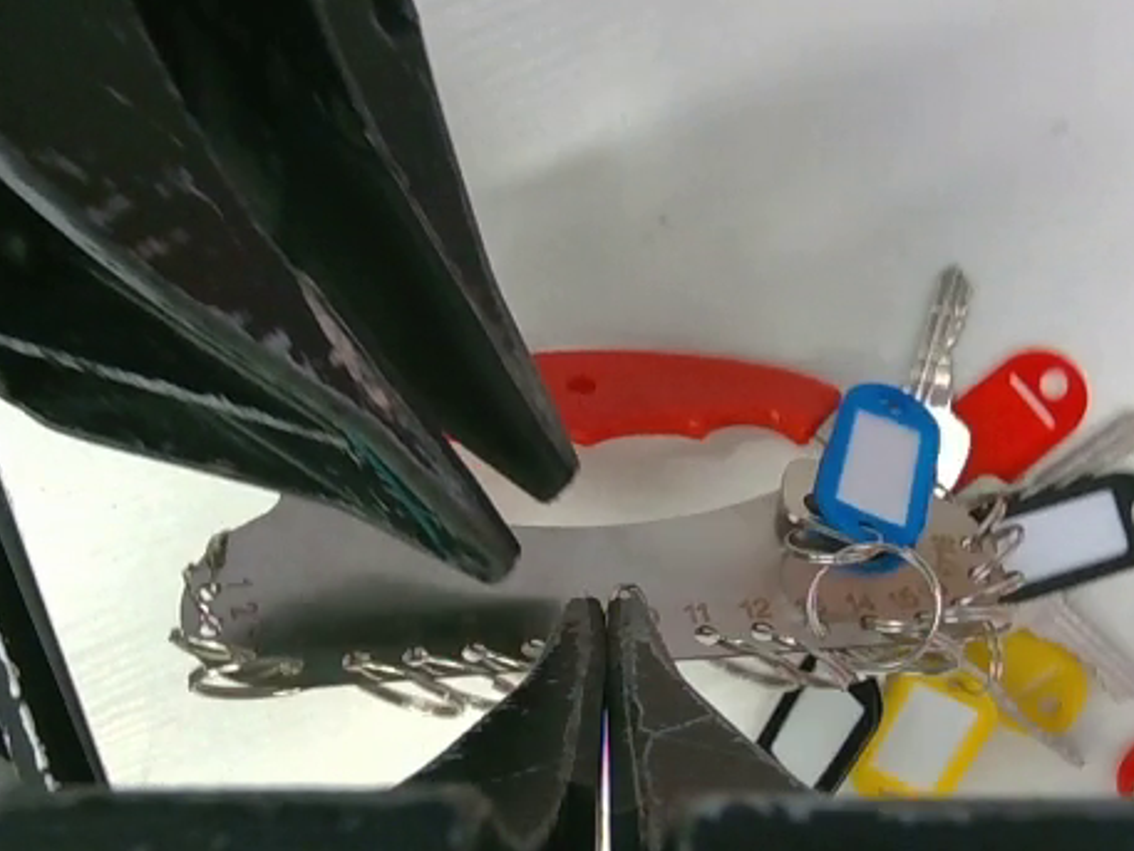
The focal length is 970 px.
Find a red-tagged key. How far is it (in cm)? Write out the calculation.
Position in the image: (1026, 405)
Edge pixels: (970, 453), (1073, 366)
Apparent size = √((1073 − 970)² + (453 − 366)²) = 135 px
Actual size ≈ 2.9 cm
Depth = focal length × actual size ÷ apparent size = 970 × 2.9 ÷ 135 = 20.8 cm
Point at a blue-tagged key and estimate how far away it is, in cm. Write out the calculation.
Position in the image: (877, 467)
Edge pixels: (825, 451), (933, 478)
Apparent size = √((933 − 825)² + (478 − 451)²) = 111 px
Actual size ≈ 2.1 cm
Depth = focal length × actual size ÷ apparent size = 970 × 2.1 ÷ 111 = 18.4 cm
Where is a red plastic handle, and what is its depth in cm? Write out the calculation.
Position in the image: (611, 393)
Edge pixels: (688, 356), (688, 435)
Apparent size = 435 − 356 = 79 px
Actual size ≈ 1.9 cm
Depth = focal length × actual size ÷ apparent size = 970 × 1.9 ÷ 79 = 23.3 cm
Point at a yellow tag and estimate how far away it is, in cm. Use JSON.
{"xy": [1043, 676], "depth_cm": 22.0}
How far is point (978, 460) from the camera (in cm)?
21.9
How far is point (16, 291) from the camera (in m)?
0.122
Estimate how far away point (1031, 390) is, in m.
0.216
